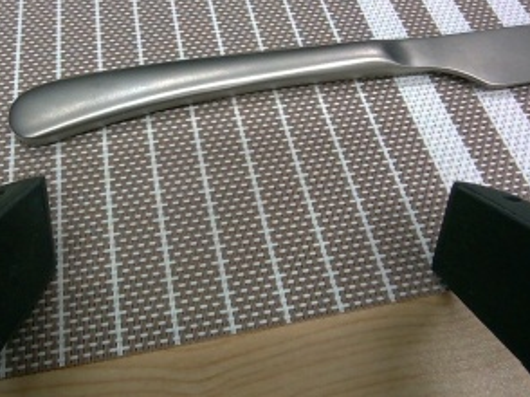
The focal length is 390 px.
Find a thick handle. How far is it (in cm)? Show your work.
Location: (76, 103)
Opposite edges: (9, 120), (399, 43)
Apparent span = sqrt((399 - 9)^2 + (120 - 43)^2) = 398 px
Real span ≈ 11.5 cm
Distance = focal length * real span / apparent span = 390 * 11.5 / 398 = 11.3 cm
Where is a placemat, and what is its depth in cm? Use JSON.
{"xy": [247, 204], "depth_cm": 10.1}
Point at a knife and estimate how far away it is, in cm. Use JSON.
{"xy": [523, 55], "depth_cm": 12.0}
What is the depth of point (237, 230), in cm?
9.9
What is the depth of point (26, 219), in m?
0.07
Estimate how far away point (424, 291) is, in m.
0.09
